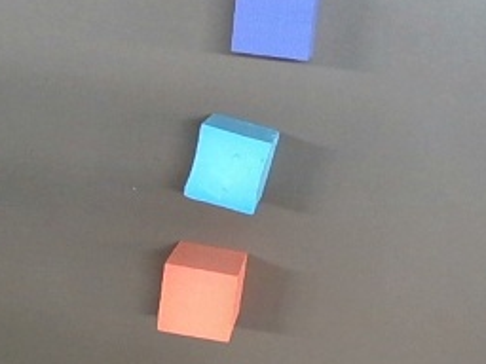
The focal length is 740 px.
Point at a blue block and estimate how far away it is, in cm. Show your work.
Pixel: (236, 150)
Edge pixels: (220, 205), (242, 122)
Size in the image = √((242 − 220)² + (205 − 122)²) = 86 px
Actual size ≈ 6.9 cm
Distance from the camera = focal length × actual size ÷ size in the image = 740 × 6.9 ÷ 86 = 59.4 cm
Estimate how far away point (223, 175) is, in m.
0.591
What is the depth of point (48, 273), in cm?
67.4
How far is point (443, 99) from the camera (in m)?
0.616
